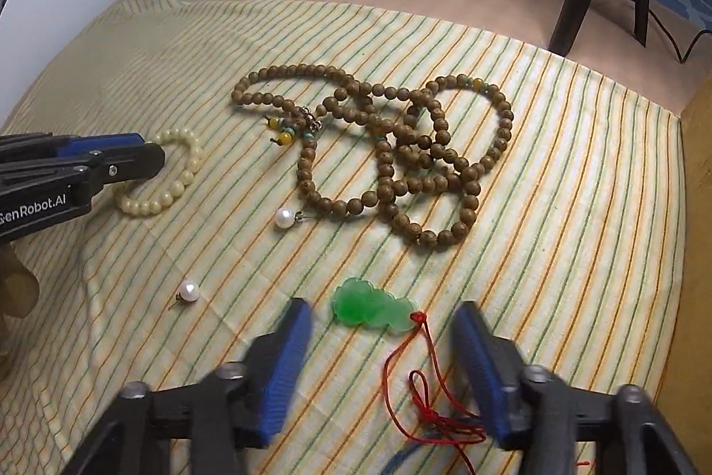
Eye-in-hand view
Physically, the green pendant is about 0.030 m in length.
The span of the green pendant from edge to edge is 0.016 m.
